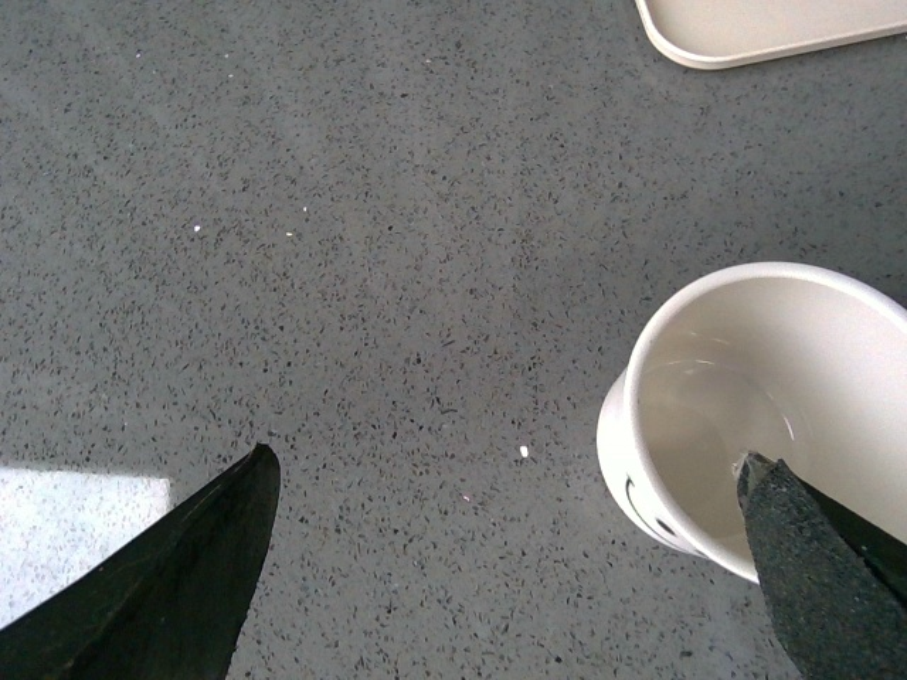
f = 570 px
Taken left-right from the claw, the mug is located 4.1 inches right.
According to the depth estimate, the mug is 9.6 inches from the camera.
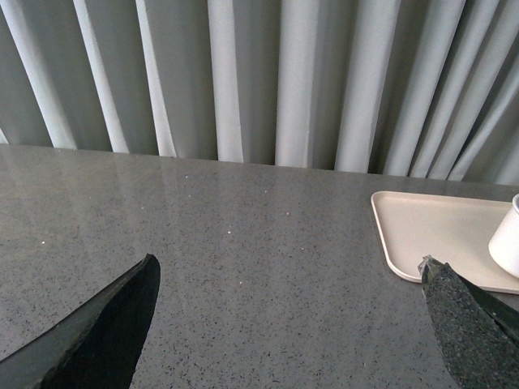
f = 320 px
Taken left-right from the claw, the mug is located 11.8 inches right.
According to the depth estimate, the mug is 15.9 inches from the camera.
